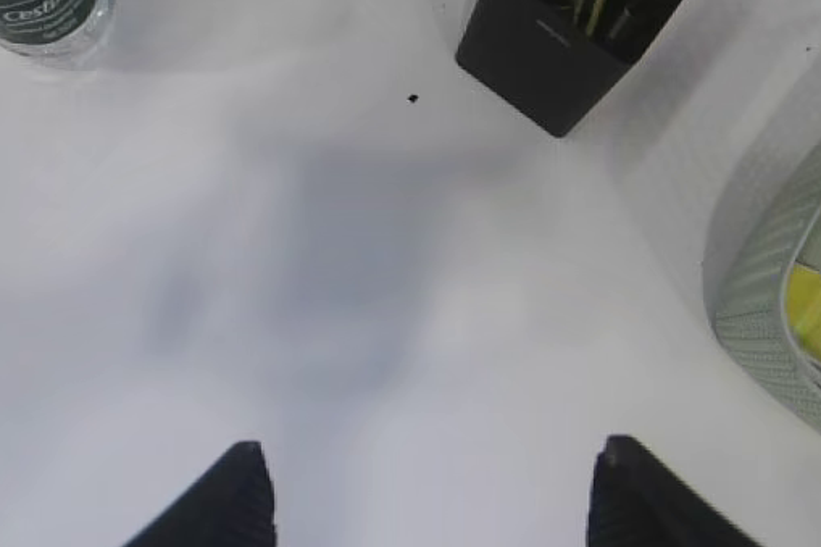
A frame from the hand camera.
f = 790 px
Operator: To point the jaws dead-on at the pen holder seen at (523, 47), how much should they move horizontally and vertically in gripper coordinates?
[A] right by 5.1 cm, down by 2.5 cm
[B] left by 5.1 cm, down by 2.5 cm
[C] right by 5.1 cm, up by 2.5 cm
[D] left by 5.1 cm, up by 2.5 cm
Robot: [C] right by 5.1 cm, up by 2.5 cm
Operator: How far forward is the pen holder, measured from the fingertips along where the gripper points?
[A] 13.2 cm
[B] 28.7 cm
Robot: [B] 28.7 cm
